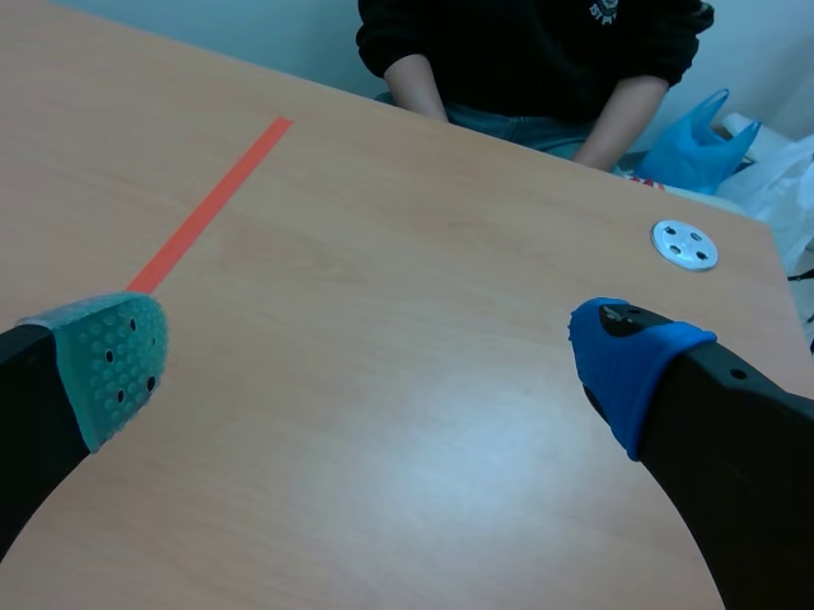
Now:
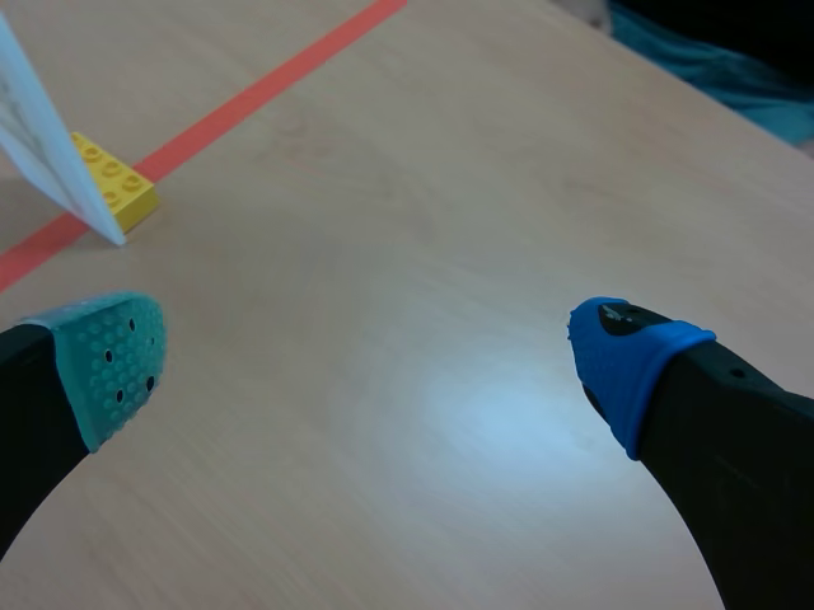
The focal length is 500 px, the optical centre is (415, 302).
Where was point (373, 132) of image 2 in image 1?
[298, 227]
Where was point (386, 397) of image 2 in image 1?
[378, 404]
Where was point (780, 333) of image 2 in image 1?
[615, 289]
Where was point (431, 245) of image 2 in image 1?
[370, 294]
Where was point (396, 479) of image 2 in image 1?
[406, 456]
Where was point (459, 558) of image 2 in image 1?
[469, 493]
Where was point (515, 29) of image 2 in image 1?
[373, 133]
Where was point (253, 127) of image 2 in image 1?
[205, 244]
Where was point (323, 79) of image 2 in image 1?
[246, 197]
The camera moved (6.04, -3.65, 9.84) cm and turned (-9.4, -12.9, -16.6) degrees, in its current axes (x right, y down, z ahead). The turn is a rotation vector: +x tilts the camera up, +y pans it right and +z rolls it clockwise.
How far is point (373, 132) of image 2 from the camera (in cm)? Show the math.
In image 1: (298, 227)
Lens distortion: small
Corrected for the turn = (298, 227) rotated by (9.4, 12.9, 16.6) degrees = (448, 129)
Shift in x = 448 - 373 = 75 px
Pixels from centre = 448 - 415 = 33 px
Depth = (focal length × move right - pixels from centre × move ahead) / shift = (500 × 6.04 - 33 × 9.84) / 75 = (3020 - 324.72) / 75 = 2695.28 / 75 = 35.9 cm
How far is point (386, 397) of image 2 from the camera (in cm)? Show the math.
In image 1: (378, 404)
Lens distortion: small
Corrected for the turn = (378, 404) rotated by (9.4, 12.9, 16.6) degrees = (474, 323)
Shift in x = 474 - 386 = 88 px
Pixels from centre = 474 - 415 = 59 px
Depth = (focal length × move right - pixels from centre × move ahead) / shift = (500 × 6.04 - 59 × 9.84) / 88 = (3020 - 580.56) / 88 = 2439.44 / 88 = 27.7 cm
